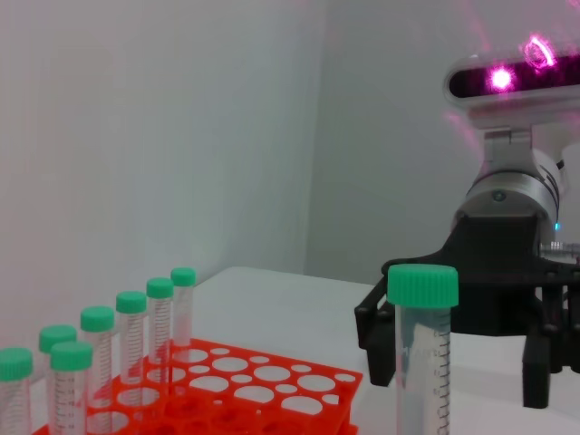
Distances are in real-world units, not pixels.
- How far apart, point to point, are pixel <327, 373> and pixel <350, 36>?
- 90.8 cm
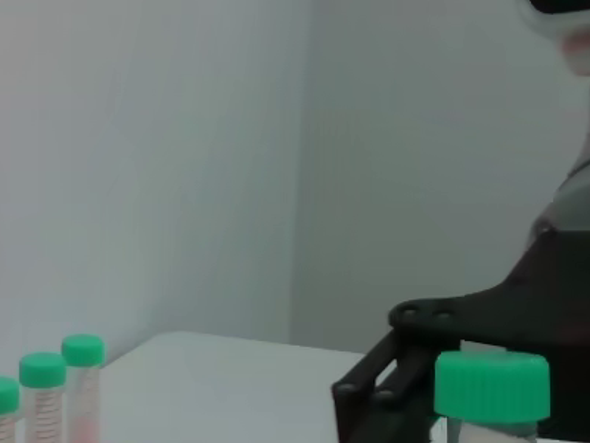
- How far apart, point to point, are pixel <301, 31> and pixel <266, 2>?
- 13.9 cm
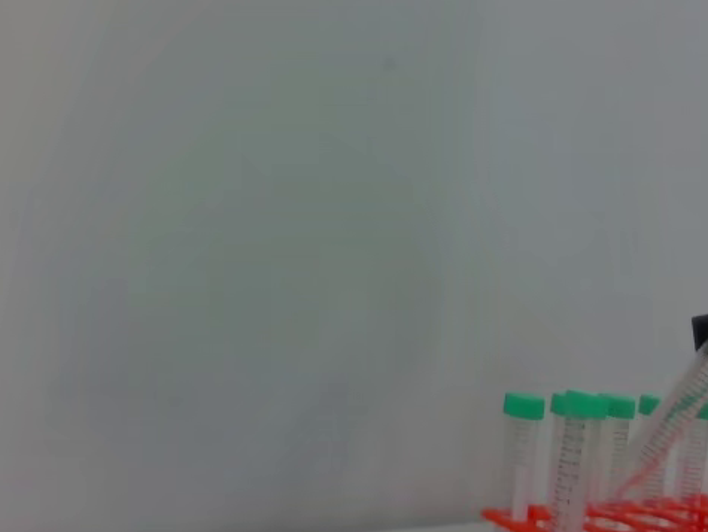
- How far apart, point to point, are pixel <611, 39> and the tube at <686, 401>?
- 28.2 cm
